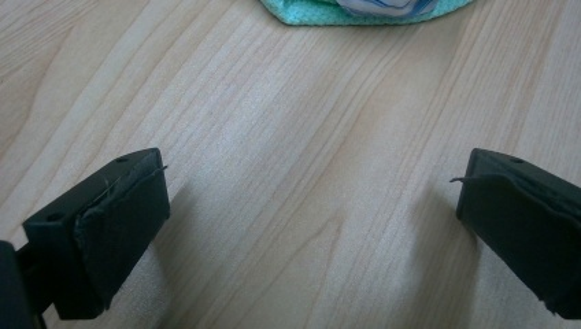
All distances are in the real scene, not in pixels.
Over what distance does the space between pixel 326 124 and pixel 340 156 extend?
14 millimetres

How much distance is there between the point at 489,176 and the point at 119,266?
9.0 cm

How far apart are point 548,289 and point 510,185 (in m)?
0.022

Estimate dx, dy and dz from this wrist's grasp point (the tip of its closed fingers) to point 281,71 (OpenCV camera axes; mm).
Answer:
(-13, -39, 6)

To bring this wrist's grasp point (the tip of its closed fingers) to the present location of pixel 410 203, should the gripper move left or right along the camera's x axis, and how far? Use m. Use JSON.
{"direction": "right", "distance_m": 0.030}

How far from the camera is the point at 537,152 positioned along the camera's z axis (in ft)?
0.346

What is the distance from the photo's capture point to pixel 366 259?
9.1 cm

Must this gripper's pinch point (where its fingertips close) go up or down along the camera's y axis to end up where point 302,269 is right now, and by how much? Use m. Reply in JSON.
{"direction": "down", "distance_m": 0.030}

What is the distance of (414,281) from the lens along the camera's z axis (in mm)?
89

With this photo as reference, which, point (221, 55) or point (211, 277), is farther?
point (221, 55)

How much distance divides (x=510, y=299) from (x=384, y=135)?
6.3cm

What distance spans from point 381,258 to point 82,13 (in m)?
0.157

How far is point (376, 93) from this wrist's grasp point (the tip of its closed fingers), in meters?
0.037

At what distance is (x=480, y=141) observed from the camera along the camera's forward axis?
10.7 centimetres

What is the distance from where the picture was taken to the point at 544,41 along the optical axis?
4.94 inches

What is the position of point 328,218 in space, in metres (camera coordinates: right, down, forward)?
(0.012, 0.017, 0.096)

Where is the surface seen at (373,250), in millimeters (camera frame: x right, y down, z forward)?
(26, 26, 92)

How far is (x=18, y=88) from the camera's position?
11.3 cm

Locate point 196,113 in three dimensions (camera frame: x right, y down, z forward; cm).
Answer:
(-3.5, -1.9, 11.0)

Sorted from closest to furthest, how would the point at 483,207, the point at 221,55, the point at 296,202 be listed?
the point at 483,207 → the point at 296,202 → the point at 221,55

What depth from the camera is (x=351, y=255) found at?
91mm

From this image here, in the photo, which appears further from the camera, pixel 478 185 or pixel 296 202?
pixel 296 202

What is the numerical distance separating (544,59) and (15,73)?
0.213m

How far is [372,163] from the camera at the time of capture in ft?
0.338

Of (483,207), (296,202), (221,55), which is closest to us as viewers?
(483,207)

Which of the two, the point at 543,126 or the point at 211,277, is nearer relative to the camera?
the point at 211,277

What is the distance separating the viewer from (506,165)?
0.231ft
